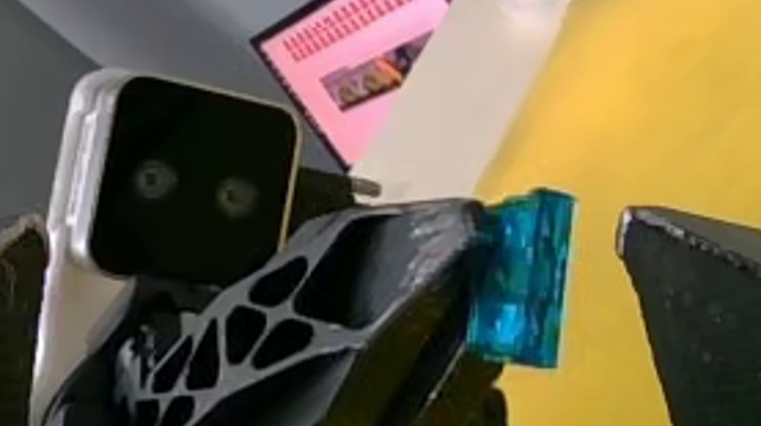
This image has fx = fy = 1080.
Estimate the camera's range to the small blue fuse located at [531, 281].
11.1 cm
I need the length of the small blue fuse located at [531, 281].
1.8 cm
